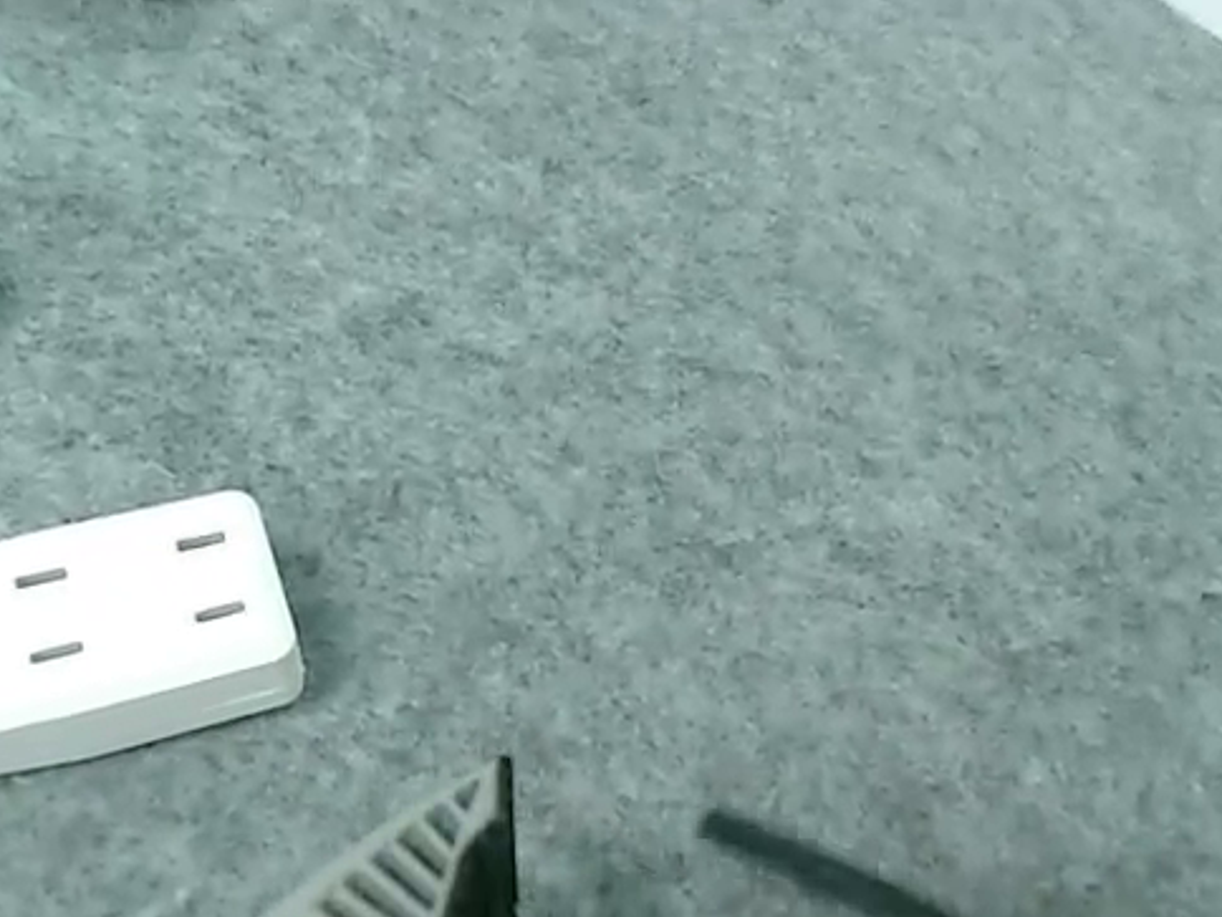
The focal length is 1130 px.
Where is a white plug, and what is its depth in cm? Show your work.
Location: (99, 635)
Edge pixels: (46, 532), (101, 753)
Apparent size = √((101 - 46)² + (753 - 532)²) = 228 px
Real size ≈ 3.3 cm
Depth = focal length × real size / apparent size = 1130 × 3.3 / 228 = 16.4 cm
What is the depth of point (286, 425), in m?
0.21
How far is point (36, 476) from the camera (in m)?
0.19
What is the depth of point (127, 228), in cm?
21.7
